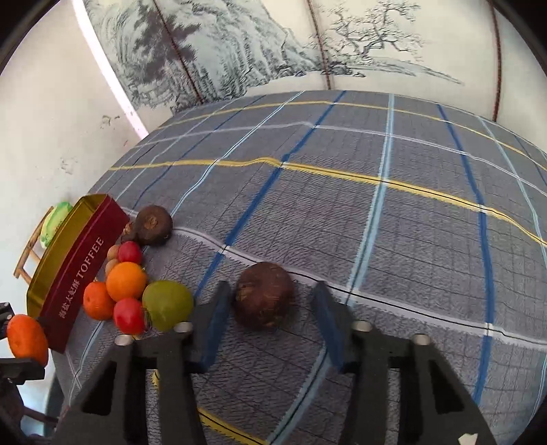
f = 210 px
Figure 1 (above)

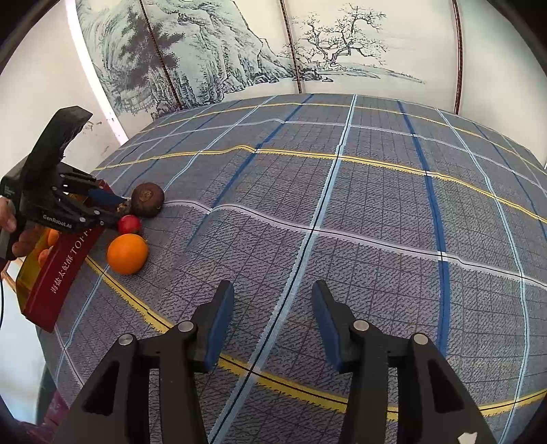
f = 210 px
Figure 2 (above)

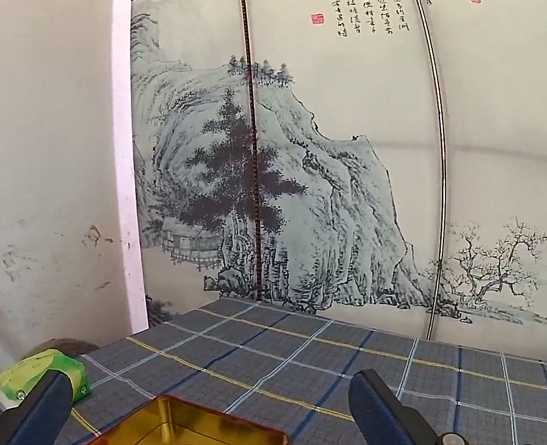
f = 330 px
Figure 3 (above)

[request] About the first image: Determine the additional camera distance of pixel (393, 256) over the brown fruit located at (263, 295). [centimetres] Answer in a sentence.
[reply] Pixel (393, 256) is more remote from the camera than the brown fruit located at (263, 295) by 2.8 cm.
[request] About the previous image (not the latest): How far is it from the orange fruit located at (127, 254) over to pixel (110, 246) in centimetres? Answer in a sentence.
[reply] Between the orange fruit located at (127, 254) and pixel (110, 246), the distance is 2.2 cm.
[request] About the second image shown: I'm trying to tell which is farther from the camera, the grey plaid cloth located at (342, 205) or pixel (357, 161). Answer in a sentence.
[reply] Of the grey plaid cloth located at (342, 205) and pixel (357, 161), the more distant from the viewpoint is pixel (357, 161).
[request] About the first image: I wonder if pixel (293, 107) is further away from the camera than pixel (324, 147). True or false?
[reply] True
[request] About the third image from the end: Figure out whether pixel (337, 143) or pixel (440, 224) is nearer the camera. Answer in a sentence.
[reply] Out of pixel (440, 224) and pixel (337, 143), closest to the camera is pixel (440, 224).
